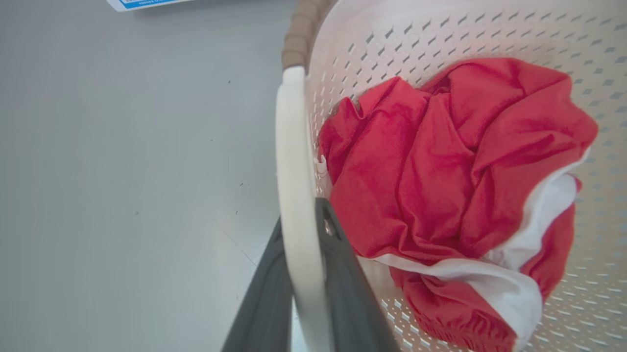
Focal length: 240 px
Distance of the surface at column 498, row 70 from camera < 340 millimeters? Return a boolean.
True
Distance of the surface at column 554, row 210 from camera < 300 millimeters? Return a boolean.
True
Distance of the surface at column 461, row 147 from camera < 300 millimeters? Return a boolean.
True
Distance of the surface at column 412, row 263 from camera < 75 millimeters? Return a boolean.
False
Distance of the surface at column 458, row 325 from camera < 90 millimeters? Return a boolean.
False
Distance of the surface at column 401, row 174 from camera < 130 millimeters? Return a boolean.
False
